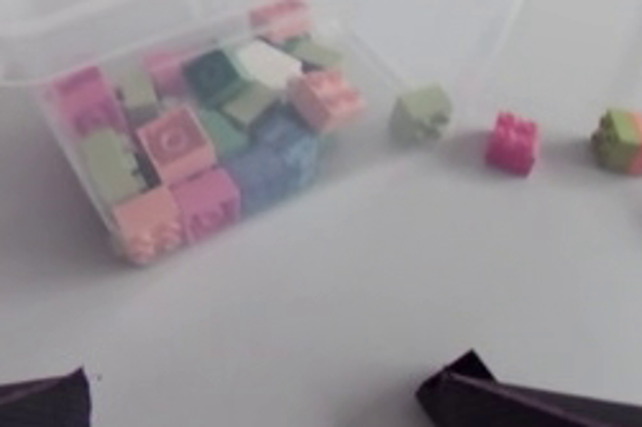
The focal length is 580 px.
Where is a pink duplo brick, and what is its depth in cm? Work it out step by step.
Location: (211, 195)
Endpoints: (182, 216), (237, 188)
Apparent size = √((237 - 182)² + (216 - 188)²) = 62 px
Real size ≈ 3.1 cm
Depth = focal length · real size / apparent size = 580 · 3.1 / 62 = 29.0 cm
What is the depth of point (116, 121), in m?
0.21
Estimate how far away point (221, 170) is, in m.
0.27
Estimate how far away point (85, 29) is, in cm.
15.7
